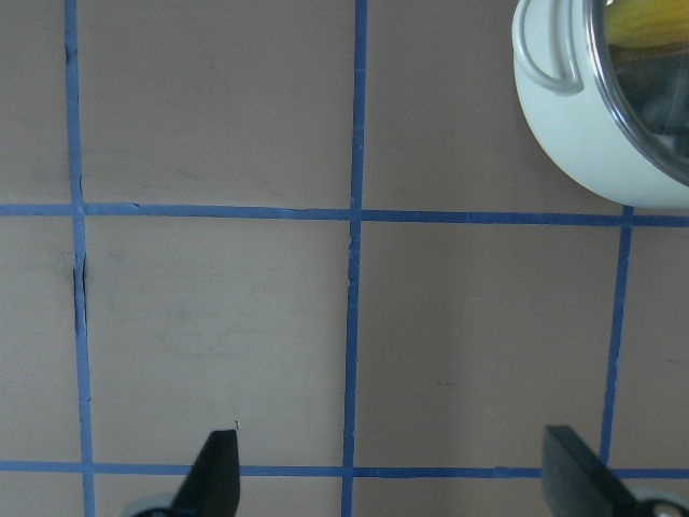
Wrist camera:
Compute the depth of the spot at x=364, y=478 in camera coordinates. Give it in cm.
46.4
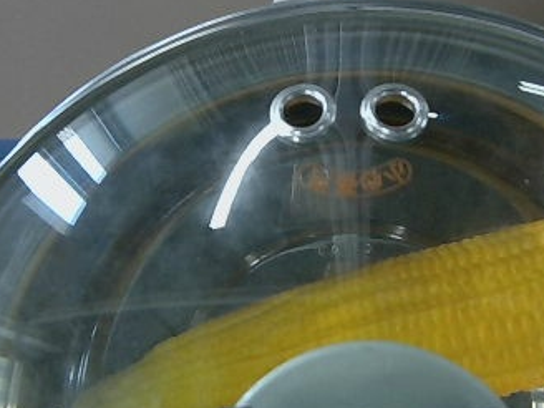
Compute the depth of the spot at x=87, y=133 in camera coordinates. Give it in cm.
21.4
